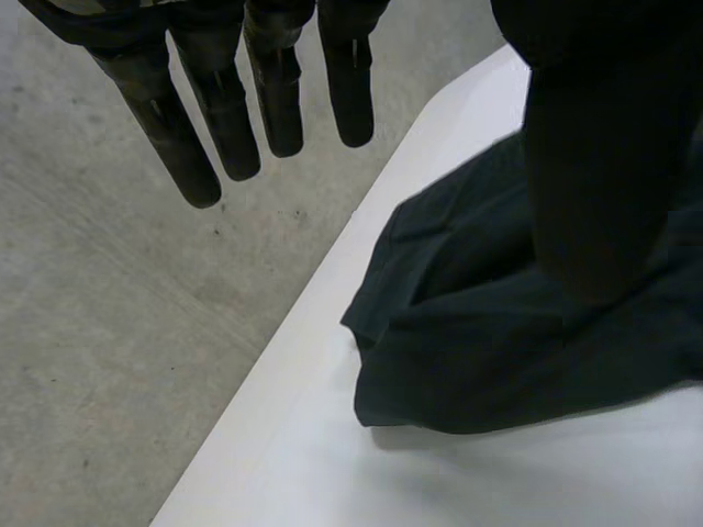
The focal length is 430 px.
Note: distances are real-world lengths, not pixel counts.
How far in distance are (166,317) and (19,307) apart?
0.150 meters

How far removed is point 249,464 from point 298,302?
258 millimetres

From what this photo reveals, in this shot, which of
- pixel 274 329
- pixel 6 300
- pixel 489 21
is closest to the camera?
pixel 6 300

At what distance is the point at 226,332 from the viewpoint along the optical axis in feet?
1.907

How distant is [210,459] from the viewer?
491 millimetres

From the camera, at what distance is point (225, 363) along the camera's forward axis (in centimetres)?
57.2

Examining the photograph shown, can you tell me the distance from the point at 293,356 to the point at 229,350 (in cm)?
11.0

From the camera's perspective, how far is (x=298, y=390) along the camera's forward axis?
0.456 meters

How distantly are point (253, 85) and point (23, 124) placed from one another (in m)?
0.312

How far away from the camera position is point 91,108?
1.755ft

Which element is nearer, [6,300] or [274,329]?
[6,300]

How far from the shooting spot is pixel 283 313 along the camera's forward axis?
0.633 m

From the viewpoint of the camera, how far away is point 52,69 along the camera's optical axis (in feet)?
1.700

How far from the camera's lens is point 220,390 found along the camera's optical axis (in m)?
0.561

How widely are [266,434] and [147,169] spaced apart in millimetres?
369

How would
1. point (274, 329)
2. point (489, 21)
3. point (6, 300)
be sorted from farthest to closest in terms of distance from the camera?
point (489, 21)
point (274, 329)
point (6, 300)

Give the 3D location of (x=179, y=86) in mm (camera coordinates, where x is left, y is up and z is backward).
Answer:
(244, 256, -604)

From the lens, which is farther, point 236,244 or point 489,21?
point 489,21

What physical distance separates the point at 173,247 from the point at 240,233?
0.313 feet

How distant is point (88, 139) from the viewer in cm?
52.7

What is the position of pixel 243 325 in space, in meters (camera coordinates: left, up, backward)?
(0.151, -0.081, -0.596)

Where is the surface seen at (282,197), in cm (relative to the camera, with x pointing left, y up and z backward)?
(10.8, 10.9, -67.0)
